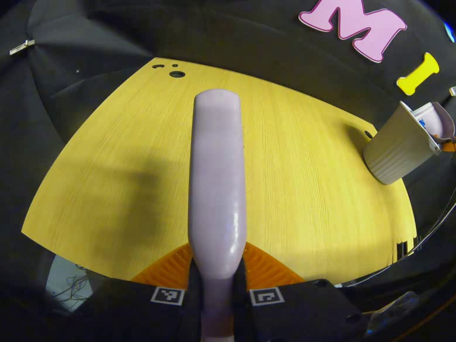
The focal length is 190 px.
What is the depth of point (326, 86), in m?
0.641
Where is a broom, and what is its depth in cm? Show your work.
Position in the image: (216, 177)
Edges: (188, 226), (246, 226)
Apparent size = 246 - 188 = 58 px
Actual size ≈ 3.4 cm
Depth = focal length * actual size / apparent size = 190 * 3.4 / 58 = 11.1 cm
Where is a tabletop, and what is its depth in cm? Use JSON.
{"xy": [122, 177], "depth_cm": 31.9}
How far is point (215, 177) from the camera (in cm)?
11.1
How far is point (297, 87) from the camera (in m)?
0.690
